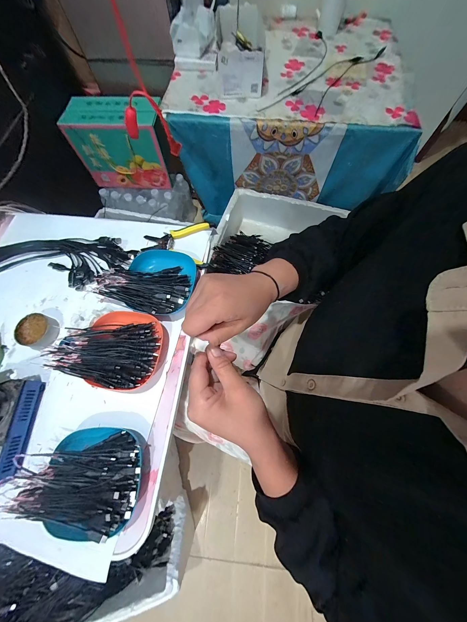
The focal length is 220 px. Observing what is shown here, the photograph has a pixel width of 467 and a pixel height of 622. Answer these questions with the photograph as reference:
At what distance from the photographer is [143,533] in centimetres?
31.6

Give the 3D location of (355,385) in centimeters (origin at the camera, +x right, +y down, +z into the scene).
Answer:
(11.7, 7.2, 21.0)

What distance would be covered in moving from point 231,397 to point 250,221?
0.857m

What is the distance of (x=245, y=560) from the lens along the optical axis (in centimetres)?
69.4

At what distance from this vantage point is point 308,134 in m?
0.615

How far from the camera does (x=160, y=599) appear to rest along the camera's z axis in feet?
1.615

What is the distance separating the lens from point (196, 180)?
78.9 cm

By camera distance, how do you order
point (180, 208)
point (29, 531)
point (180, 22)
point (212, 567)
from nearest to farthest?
point (29, 531) → point (180, 22) → point (212, 567) → point (180, 208)

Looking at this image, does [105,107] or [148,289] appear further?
[105,107]

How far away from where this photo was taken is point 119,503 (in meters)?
0.296

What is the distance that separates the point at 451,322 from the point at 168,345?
387 mm

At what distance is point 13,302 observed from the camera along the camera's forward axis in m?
0.461

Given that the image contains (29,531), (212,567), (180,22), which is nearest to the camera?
(29,531)

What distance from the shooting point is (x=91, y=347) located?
38.3 cm

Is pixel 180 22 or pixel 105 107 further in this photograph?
pixel 105 107

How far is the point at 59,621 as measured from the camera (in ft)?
1.619

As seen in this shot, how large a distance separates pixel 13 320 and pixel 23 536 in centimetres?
36.7

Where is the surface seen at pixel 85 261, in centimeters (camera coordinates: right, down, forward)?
(-32.6, -10.8, 48.2)

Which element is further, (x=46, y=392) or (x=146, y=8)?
(x=146, y=8)

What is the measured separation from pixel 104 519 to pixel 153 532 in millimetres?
515

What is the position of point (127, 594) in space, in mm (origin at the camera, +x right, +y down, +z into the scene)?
(-262, 701, 531)

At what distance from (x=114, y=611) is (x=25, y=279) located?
792 millimetres

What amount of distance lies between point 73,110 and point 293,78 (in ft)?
2.388
